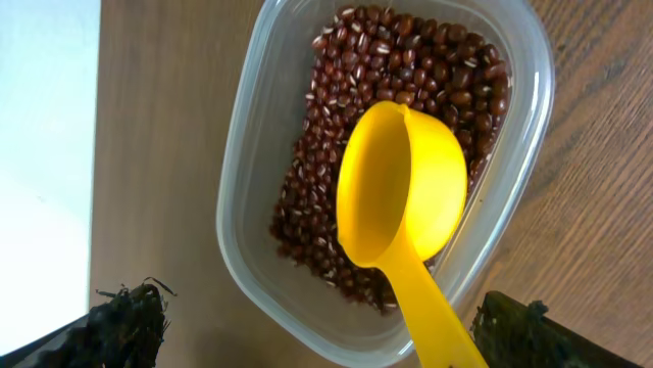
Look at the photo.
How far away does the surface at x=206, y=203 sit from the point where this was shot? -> roughly 29.5cm
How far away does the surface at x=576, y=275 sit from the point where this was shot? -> roughly 15.6cm
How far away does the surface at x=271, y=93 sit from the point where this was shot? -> roughly 15.6cm
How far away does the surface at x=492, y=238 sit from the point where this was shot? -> roughly 11.3cm
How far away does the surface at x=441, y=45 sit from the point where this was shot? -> roughly 13.1cm
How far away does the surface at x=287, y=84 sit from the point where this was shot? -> roughly 15.9cm
